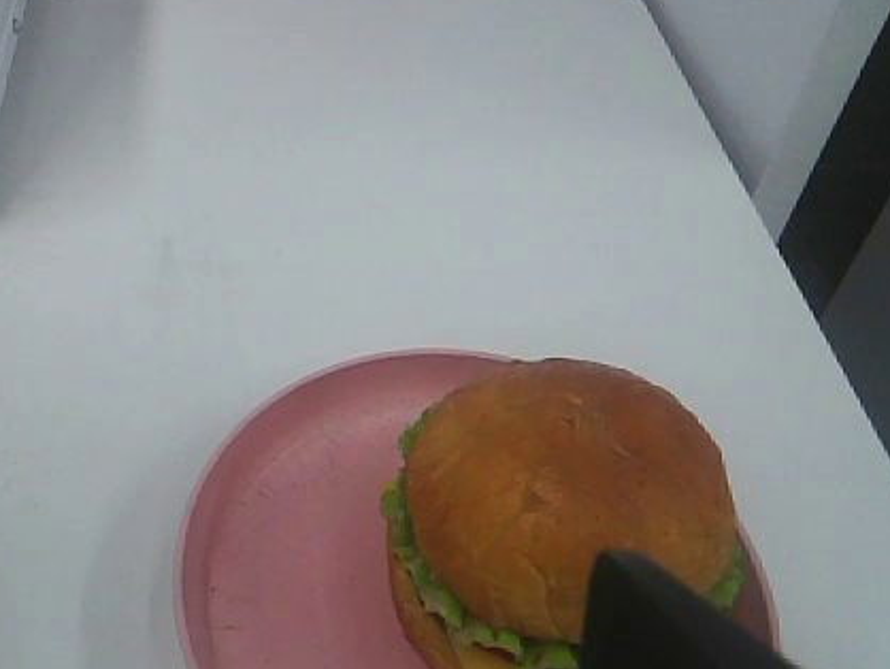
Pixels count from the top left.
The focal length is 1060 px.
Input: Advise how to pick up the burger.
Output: Grip it gently from opposite sides and keep it level so the bun isn't crushed and the filling stays in.
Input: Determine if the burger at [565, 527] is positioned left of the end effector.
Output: No.
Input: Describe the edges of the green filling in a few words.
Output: Ruffled and uneven
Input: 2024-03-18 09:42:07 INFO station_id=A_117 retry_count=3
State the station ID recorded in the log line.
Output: The station ID is A_117.
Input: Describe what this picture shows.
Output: A burger with a browned bun and leafy green filling sits on a pink plate on a white table, with a dark gripper tip at the bottom edge.
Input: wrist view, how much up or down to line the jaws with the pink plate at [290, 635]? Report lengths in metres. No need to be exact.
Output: Down by 0.16 metres.
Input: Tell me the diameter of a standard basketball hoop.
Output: A standard basketball hoop is 18 inches, or about 46 cm, in diameter.
